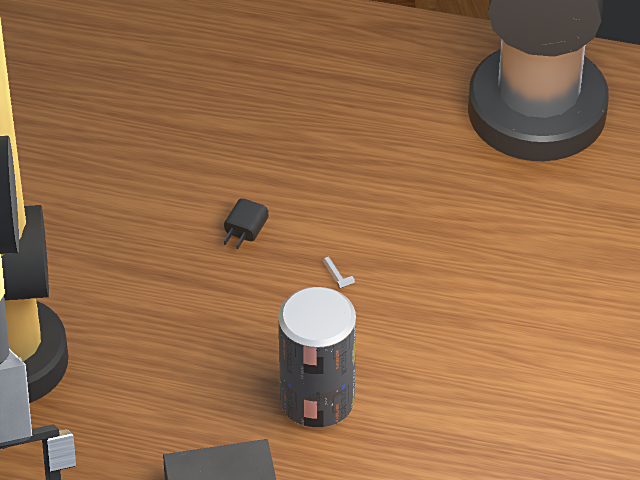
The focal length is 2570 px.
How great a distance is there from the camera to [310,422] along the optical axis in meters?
2.245

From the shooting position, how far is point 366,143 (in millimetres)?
2481

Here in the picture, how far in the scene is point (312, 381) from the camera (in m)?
2.201

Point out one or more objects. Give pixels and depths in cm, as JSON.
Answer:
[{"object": "charger", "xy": [245, 221], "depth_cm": 238.8}]

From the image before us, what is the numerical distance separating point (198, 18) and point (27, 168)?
0.849 ft

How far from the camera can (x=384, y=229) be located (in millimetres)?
2408

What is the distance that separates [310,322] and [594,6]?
15.87 inches

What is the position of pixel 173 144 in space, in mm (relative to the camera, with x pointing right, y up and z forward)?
(-141, 92, 2480)

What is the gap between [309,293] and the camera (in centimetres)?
219.8

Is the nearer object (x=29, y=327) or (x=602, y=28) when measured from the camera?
(x=29, y=327)

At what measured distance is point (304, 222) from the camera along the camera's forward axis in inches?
95.04

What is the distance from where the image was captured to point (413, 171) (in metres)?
2.457

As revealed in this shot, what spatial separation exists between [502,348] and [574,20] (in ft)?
0.999

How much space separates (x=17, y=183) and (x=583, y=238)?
0.571 m

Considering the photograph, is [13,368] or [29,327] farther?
[29,327]

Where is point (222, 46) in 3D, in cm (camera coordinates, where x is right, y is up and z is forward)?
(-9.7, 19.3, 256.8)

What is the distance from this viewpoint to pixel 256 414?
2266mm

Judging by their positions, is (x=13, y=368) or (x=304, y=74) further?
(x=304, y=74)
